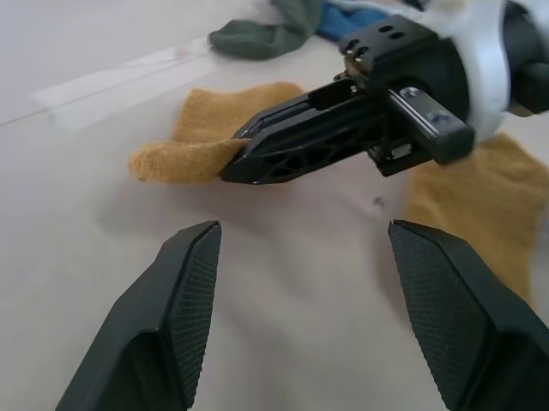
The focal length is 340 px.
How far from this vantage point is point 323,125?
0.14m

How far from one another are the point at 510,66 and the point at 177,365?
0.518 feet

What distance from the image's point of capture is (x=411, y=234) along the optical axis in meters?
0.09

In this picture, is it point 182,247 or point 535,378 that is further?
point 182,247

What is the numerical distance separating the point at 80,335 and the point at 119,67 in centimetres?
23.2

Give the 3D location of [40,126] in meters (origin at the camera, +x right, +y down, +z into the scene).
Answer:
(-0.154, -0.055, 0.218)

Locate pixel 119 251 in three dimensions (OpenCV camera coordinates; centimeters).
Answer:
(-7.3, 2.0, 15.8)

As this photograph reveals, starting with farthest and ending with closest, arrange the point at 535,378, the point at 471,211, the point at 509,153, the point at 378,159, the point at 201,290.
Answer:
the point at 509,153 > the point at 471,211 > the point at 378,159 > the point at 201,290 > the point at 535,378

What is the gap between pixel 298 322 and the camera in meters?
0.15

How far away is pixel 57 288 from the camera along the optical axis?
0.14 metres

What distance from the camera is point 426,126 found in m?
0.11

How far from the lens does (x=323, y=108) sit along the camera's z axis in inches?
6.08

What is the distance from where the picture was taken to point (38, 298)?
0.14 metres

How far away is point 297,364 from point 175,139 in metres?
0.15

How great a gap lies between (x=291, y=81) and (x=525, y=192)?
0.19 m

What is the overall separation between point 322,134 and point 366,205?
0.246 ft

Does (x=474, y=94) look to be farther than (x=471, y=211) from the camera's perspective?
No

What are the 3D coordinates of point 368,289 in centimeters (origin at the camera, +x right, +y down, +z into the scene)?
(4.4, 3.9, 16.2)

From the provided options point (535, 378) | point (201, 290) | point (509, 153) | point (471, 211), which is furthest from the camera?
point (509, 153)

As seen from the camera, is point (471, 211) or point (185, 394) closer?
point (185, 394)

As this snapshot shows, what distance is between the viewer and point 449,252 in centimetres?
7.5

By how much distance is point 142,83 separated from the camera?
0.27m
